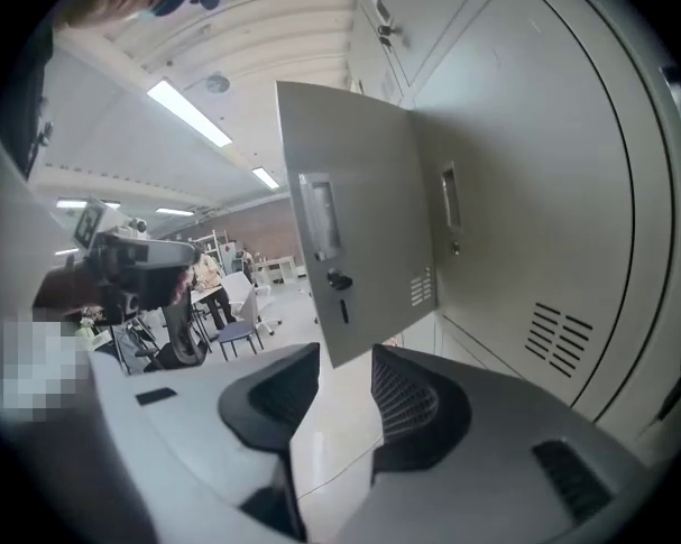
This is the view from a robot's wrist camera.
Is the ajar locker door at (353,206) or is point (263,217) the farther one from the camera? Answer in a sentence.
Of the ajar locker door at (353,206) and point (263,217), the one farther from the camera is point (263,217).

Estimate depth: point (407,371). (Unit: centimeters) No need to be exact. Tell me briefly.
In camera coordinates, point (407,371) has a depth of 7 cm.

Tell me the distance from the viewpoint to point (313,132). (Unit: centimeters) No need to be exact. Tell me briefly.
Point (313,132) sits 18 cm from the camera.

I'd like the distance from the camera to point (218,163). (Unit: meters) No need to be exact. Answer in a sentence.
Relative to the camera, point (218,163) sits at a depth of 2.30 m.

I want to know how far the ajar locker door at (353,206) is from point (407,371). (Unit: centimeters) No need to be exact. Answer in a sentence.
The vector from the ajar locker door at (353,206) to point (407,371) has a length of 20 cm.

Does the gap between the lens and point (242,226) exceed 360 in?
no

